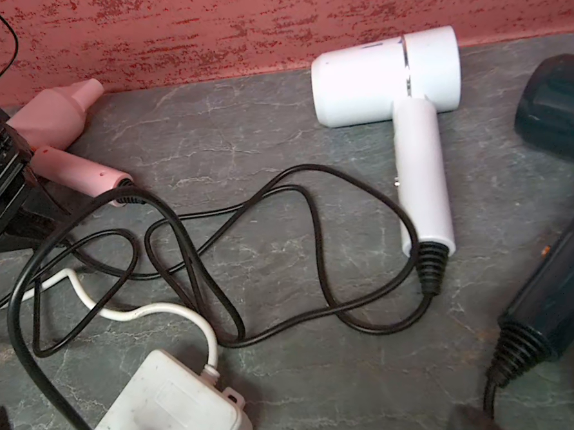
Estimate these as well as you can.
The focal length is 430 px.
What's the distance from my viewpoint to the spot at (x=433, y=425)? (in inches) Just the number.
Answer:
10.3
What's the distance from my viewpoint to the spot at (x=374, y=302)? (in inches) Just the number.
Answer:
12.3
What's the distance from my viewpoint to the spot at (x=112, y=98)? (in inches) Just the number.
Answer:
22.3
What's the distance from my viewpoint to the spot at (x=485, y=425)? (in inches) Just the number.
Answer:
3.6
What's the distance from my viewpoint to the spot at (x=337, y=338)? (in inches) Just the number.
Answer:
11.9
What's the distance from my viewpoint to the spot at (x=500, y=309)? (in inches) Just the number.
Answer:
11.6
